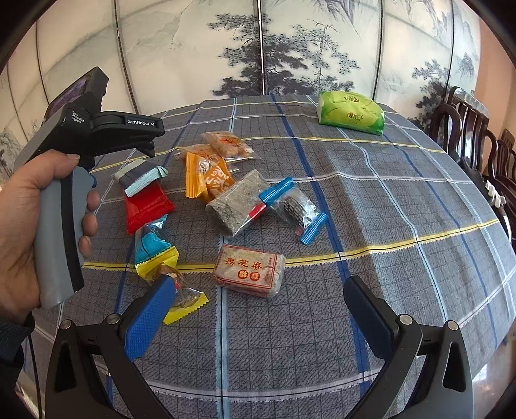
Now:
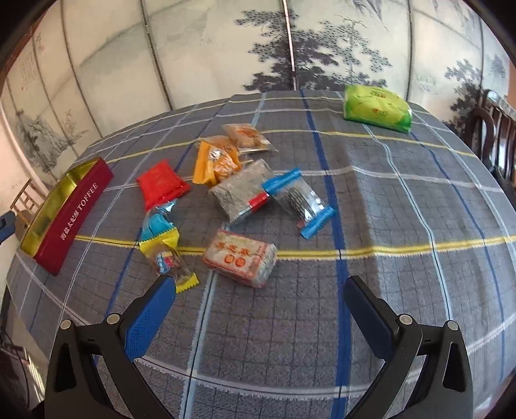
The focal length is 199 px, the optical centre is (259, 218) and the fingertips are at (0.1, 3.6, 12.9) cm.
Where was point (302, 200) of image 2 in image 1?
[300, 209]
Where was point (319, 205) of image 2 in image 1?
[314, 211]
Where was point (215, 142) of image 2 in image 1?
[198, 152]
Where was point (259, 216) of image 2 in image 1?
[256, 226]
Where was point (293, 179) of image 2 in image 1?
[288, 188]
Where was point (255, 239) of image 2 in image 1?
[262, 251]
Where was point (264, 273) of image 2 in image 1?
[279, 283]
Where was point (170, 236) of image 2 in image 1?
[170, 255]
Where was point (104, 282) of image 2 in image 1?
[99, 311]
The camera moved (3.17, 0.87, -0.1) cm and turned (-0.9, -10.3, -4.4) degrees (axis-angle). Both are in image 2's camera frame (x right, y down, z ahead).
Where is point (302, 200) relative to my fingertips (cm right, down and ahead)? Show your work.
Same point in image 1: (300, 209)
Lens distortion: small
With the camera's turn undone = (300, 209) rotated by (0.9, 10.3, 4.4) degrees = (340, 210)
Disparity in x = 340 - 302 = 38 px
Pixels from centre = 340 - 259 = 81 px
Depth = (focal length * move right - pixels from centre * move ahead) / disparity = (199 * 3.17 - 81 * (-0.1)) / 38 = (630.83 - (-8.1)) / 38 = 638.93 / 38 = 16.8 cm
Right of the camera = (x - centre x) * depth / focal length = (302 - 259) * 16.8 / 199 = 3.6 cm
Down from the camera = (y - centre y) * depth / focal length = (200 - 218) * 16.8 / 199 = -1.5 cm
Offset = (right, down, depth) - fingertips = (3.6, -1.5, 16.8) - (0.1, 3.6, 12.9) = (3.5, -5.1, 3.9) cm
Between the fingers? no
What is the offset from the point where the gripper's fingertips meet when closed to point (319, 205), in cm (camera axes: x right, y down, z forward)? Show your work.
Same point in image 1: (314, 211)
Lens distortion: small
With the camera's turn undone = (314, 211) rotated by (0.9, 10.3, 4.4) degrees = (356, 213)
Disparity in x = 356 - 319 = 37 px
Pixels from centre = 356 - 259 = 97 px
Depth = (focal length * move right - pixels from centre * move ahead) / disparity = (199 * 3.17 - 97 * (-0.1)) / 37 = (630.83 - (-9.7)) / 37 = 640.53 / 37 = 17.3 cm
Right of the camera ~ 5.4 cm
Down from the camera ~ -1.2 cm
Offset = (right, down, depth) - fingertips = (5.4, -1.2, 17.3) - (0.1, 3.6, 12.9) = (5.3, -4.8, 4.4) cm
Between the fingers? no
